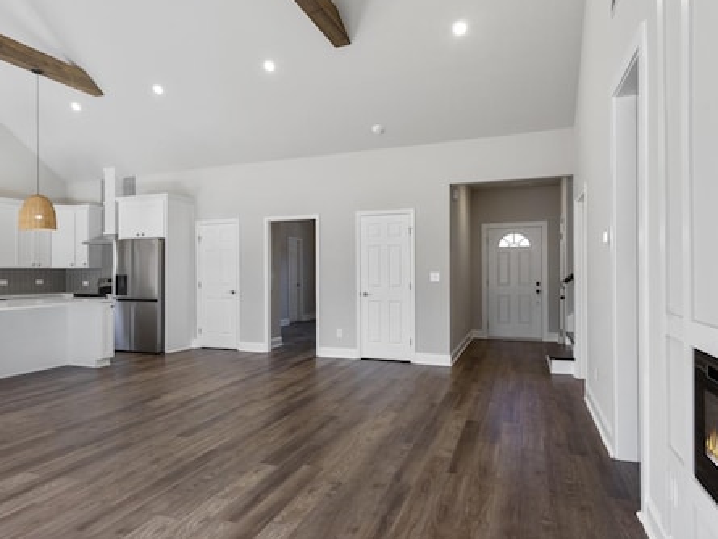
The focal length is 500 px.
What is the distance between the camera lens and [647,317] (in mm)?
2685

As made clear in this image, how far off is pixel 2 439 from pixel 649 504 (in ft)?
13.4

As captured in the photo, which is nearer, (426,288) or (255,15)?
(255,15)

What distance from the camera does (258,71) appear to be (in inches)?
233

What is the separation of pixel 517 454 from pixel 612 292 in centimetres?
128

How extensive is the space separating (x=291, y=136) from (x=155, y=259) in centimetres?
273

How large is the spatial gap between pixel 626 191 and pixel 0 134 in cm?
884

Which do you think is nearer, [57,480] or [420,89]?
[57,480]

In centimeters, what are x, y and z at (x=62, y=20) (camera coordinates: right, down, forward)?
(-359, -301, 569)

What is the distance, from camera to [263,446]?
3521mm

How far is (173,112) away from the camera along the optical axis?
6804mm

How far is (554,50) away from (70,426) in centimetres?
572

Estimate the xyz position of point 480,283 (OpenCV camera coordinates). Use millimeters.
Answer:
(2166, 256, 9577)

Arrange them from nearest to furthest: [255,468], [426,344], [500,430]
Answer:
[255,468] < [500,430] < [426,344]

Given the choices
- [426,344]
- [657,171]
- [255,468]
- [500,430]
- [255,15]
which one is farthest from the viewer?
[426,344]

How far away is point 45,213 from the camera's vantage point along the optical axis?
5.13 metres

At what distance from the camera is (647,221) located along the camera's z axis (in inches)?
104

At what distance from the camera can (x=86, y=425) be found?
383 centimetres

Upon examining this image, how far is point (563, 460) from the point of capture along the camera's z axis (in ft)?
11.4

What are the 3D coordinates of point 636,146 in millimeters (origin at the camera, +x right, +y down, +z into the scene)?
(1760, -793, 3496)

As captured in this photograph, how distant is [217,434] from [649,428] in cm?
275

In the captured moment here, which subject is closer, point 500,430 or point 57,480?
point 57,480

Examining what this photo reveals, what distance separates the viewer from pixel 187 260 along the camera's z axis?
7830 mm
